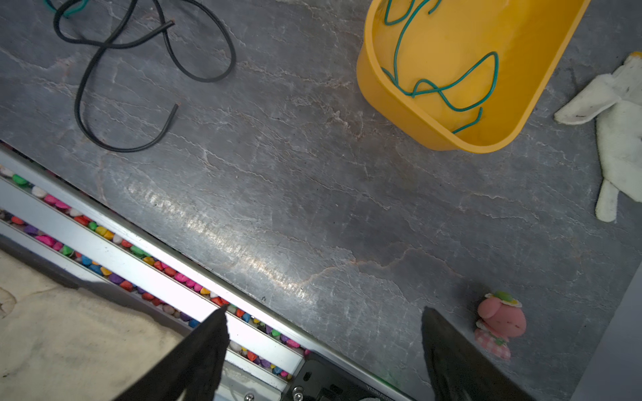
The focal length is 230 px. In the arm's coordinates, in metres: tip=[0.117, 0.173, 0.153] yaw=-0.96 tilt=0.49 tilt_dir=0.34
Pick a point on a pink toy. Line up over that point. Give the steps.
Pink toy: pixel (500, 322)
Going straight down, the gripper lands at: (302, 245)
Error right in the picture ≈ 0.207 m
Error up in the picture ≈ -0.079 m
Picture right, in the arm's axes = (cos(yaw), sin(yaw)) = (cos(-0.96), sin(-0.96)) = (0.574, -0.819)
Picture up, in the arm's axes = (-sin(yaw), cos(yaw)) = (0.819, 0.574)
Move = error right × picture right + error up × picture up = 0.207 × (0.574, -0.819) + (-0.079) × (0.819, 0.574) = (0.054, -0.215) m
New position = tip + move = (0.117, 0.173) + (0.054, -0.215) = (0.171, -0.042) m
Length of the move = √(0.054² + (-0.215)²) = 0.222 m
Lined up before moving (within 0.02 m)? 0.222 ≥ 0.02, so no
